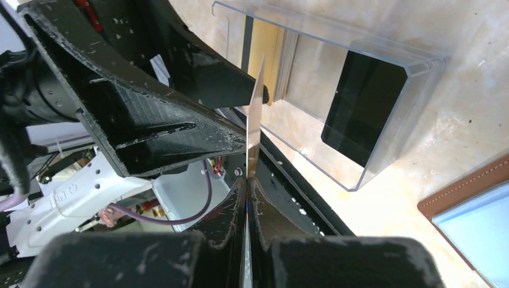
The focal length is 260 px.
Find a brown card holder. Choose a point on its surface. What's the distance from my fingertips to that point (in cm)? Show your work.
Where the fingertips would meet: pixel (247, 181), depth ≈ 14.9 cm
Brown card holder: pixel (488, 176), depth ≈ 16.9 cm
Forward = object depth − fingertip depth = 16.9 − 14.9 = 2.0 cm
Right of the fingertips ≈ 15.9 cm
Down from the fingertips ≈ 0.0 cm
Straight-line distance = √(forward² + right² + down²) = √(2.0² + 15.9² + 0.0²) = 16.0 cm
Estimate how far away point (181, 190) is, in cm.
68.1
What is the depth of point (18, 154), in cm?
19.8
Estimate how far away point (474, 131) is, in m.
0.170
